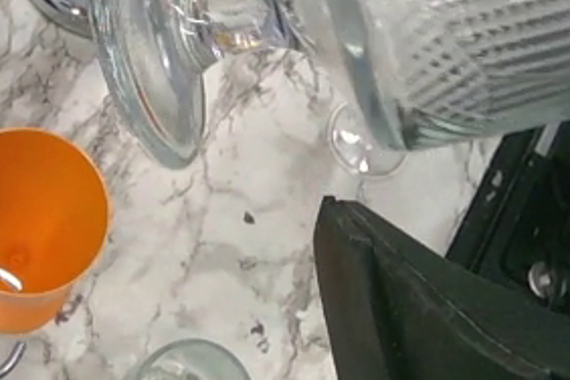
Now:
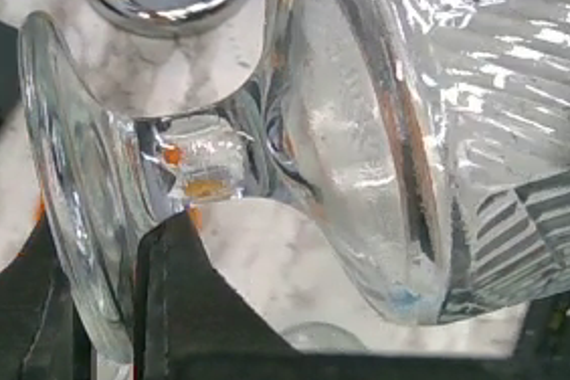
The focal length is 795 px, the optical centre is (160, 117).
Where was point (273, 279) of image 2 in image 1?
[160, 293]
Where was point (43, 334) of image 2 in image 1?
on the gripper
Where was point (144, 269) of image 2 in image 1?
on the gripper
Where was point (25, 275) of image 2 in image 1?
on the gripper
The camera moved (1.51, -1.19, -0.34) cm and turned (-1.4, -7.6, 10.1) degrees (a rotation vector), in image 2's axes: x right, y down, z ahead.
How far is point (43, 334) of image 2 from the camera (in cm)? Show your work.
Match in image 1: it moves with the camera, so can't triangulate
Estimated depth: about 8.3 cm
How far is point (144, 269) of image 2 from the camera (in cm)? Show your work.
Match in image 1: it moves with the camera, so can't triangulate
Estimated depth: about 10.6 cm
